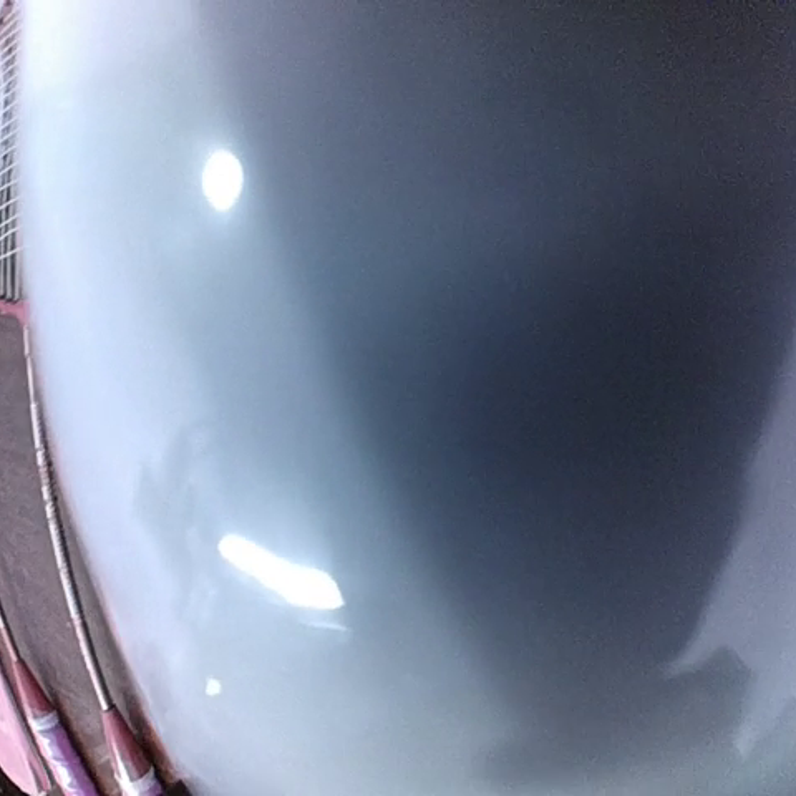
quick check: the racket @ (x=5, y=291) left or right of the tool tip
left
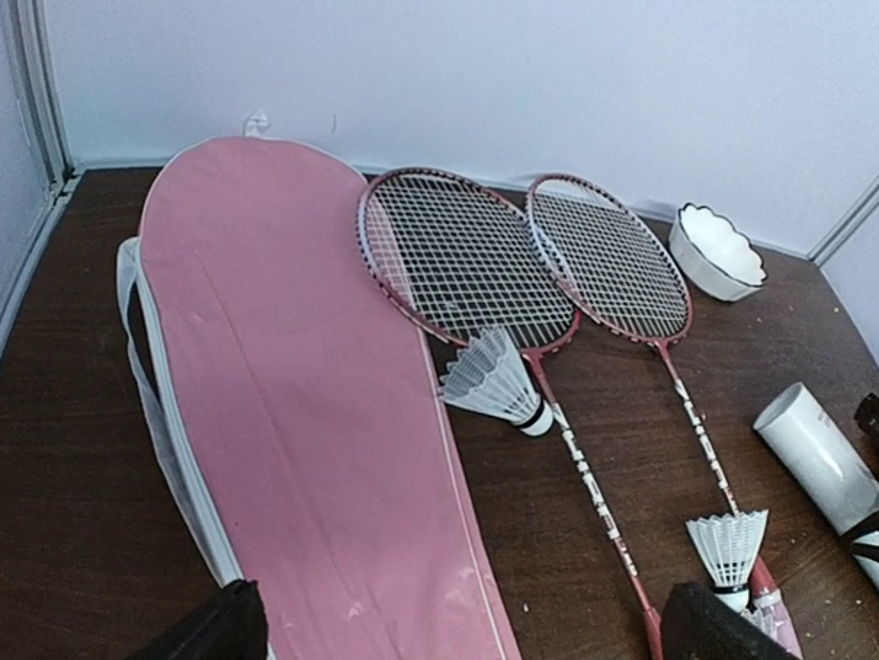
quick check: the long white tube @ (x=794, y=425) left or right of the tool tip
right
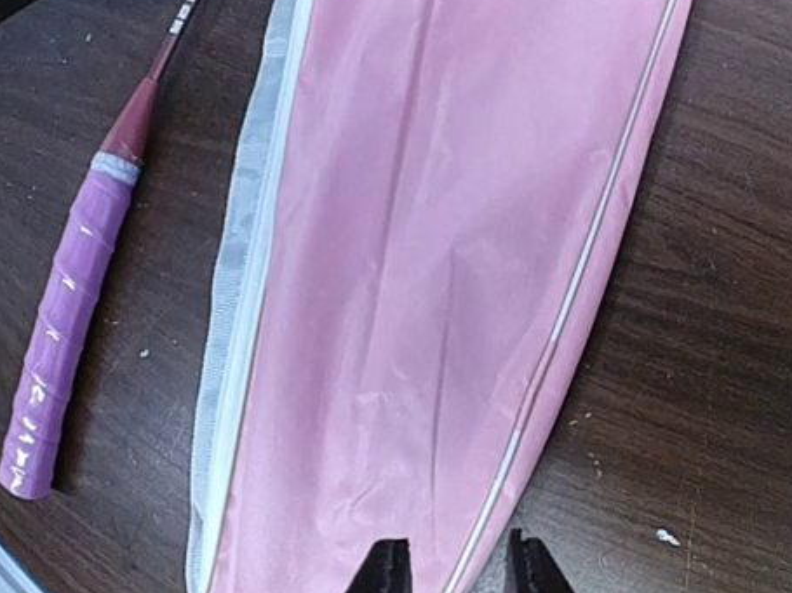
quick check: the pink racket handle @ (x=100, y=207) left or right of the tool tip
left
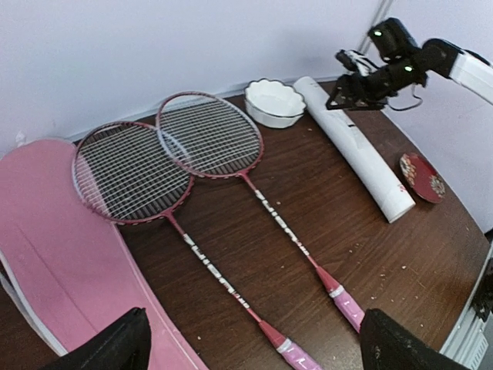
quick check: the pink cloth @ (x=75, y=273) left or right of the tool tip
left
